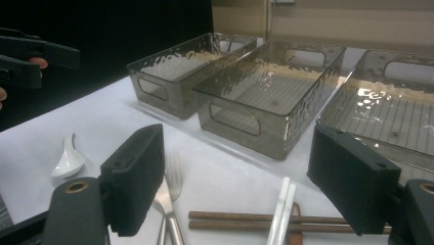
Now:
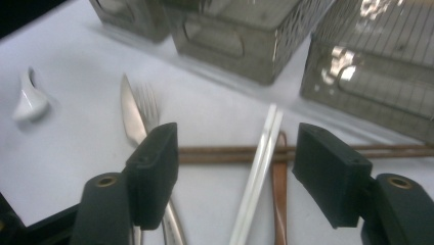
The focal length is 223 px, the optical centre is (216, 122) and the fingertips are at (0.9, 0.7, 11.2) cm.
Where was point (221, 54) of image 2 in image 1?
[240, 132]
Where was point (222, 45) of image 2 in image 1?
[239, 125]
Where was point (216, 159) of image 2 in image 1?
[234, 226]
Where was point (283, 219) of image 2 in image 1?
out of view
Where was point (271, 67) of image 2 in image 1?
[283, 145]
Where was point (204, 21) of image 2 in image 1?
[226, 105]
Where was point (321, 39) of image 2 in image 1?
[325, 124]
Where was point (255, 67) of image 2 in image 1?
[269, 144]
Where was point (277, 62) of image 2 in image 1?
[289, 141]
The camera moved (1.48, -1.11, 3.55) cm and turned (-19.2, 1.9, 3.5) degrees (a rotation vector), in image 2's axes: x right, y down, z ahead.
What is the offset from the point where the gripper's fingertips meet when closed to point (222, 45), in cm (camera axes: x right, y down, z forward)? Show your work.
Match in image 1: (239, 125)
Lens distortion: small
Corrected for the turn = (239, 125) rotated by (19.2, -1.9, -3.5) degrees = (230, 47)
Shift in x = 230 - 222 = 8 px, too small to triangulate
Depth by eye ≈ 25.5 cm
Right of the camera = (x - centre x) · depth / focal length = (222 - 216) · 25.5 / 223 = 0.7 cm
Down from the camera = (y - centre y) · depth / focal length = (45 - 122) · 25.5 / 223 = -8.8 cm
Offset = (right, down, depth) - fingertips = (0.7, -8.8, 25.5) - (0.9, 0.7, 11.2) = (-0.2, -9.5, 14.3) cm
Is that point where the fingertips would close? no
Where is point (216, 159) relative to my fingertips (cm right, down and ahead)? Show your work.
Match in image 1: (234, 226)
Lens distortion: small
Corrected for the turn = (234, 226) rotated by (19.2, -1.9, -3.5) degrees = (229, 144)
Shift in y = 144 - 159 = -15 px
Pixels from centre = 144 - 122 = 22 px
Depth = (focal length · move down - pixels from centre · move ahead) / shift = (223 · (-1.11) - 22 · 3.55) / (-15) = (-247.53 - 78.1) / (-15) = -325.63 / (-15) = 21.7 cm
Right of the camera = (x - centre x) · depth / focal length = (216 - 216) · 21.7 / 223 = 0.0 cm
Down from the camera = (y - centre y) · depth / focal length = (159 - 122) · 21.7 / 223 = 3.6 cm
Offset = (right, down, depth) - fingertips = (0.0, 3.6, 21.7) - (0.9, 0.7, 11.2) = (-0.9, 2.9, 10.5) cm
Is that point where the fingertips would close? no
